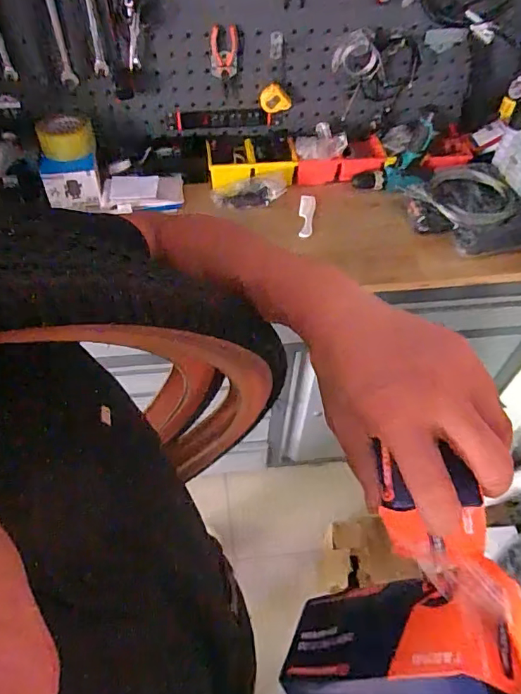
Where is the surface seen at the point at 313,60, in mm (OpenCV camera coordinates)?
(116, -637, 1060)

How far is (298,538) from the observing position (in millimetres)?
1456

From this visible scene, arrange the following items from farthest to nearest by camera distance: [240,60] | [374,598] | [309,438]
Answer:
1. [309,438]
2. [240,60]
3. [374,598]

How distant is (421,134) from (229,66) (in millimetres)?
450

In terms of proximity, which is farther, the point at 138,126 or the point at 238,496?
the point at 238,496

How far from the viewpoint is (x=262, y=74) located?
1.070 meters

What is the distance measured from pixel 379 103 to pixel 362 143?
9.4 centimetres

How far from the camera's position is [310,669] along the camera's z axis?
1.144ft

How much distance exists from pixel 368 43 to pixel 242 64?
27.3cm

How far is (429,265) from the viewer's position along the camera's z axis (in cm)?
106.6

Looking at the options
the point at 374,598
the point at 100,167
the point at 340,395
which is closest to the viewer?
the point at 340,395

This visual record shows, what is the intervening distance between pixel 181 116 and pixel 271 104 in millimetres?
215

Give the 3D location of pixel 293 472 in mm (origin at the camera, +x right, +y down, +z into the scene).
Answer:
(100, 392, 1590)

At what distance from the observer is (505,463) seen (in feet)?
0.934

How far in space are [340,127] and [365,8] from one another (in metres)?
0.273

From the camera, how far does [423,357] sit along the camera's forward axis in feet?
1.005

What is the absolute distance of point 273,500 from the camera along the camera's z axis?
152.3 centimetres

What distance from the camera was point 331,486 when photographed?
1528 millimetres

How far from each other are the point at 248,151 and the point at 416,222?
432 millimetres

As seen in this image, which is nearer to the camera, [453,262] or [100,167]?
[453,262]

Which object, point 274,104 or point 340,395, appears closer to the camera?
point 340,395

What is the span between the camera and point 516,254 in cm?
103.1

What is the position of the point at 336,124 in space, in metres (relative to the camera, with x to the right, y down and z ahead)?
(0.185, -0.555, 1.199)
